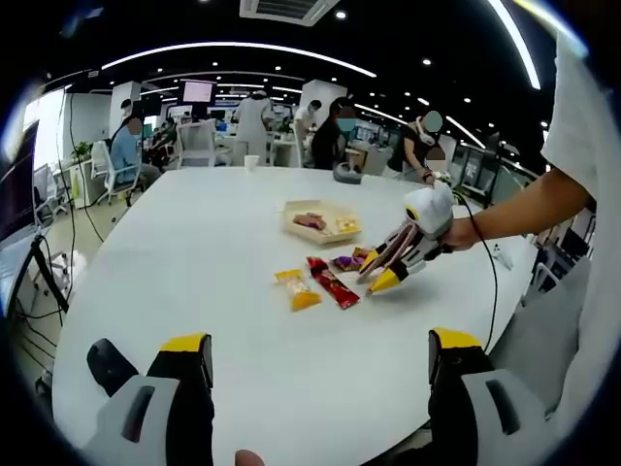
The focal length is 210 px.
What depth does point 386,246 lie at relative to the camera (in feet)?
1.158

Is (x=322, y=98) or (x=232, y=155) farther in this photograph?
(x=322, y=98)

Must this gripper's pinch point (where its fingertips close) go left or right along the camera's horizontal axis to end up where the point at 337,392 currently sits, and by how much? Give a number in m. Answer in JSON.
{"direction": "right", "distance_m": 0.026}

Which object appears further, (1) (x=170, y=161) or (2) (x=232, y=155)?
(1) (x=170, y=161)

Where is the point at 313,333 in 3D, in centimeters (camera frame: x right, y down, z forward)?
(-0.4, 13.0, 26.0)

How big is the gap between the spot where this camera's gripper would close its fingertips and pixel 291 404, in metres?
0.139

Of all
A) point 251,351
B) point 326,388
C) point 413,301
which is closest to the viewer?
point 326,388

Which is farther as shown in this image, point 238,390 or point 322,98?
point 322,98

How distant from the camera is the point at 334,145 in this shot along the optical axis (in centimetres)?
139.5

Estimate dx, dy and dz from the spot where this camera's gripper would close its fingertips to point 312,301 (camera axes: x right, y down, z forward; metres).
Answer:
(-0.003, 0.046, 0.181)

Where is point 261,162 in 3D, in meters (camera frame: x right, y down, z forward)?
(-0.659, -0.903, 2.286)

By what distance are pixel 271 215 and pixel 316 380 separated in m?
0.436

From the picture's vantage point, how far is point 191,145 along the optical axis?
1.702 m

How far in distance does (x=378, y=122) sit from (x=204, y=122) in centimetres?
505.9

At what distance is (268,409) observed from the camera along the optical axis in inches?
6.23

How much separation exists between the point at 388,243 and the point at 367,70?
15.067 ft

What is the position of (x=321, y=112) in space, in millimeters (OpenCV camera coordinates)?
(136, -3470, 4916)

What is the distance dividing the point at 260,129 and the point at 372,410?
8.114 feet

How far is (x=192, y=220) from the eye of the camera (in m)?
0.457

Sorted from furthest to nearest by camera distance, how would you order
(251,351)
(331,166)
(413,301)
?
(331,166) → (413,301) → (251,351)

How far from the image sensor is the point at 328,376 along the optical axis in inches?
8.14

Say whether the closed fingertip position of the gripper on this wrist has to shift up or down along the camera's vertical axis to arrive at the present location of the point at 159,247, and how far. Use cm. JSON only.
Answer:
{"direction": "up", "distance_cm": 3.2}

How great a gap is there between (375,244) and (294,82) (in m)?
6.261

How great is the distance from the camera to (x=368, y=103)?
15.992 ft

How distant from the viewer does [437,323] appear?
0.970 ft

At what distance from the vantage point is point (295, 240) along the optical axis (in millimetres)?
460

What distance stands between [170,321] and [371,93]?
6.394m
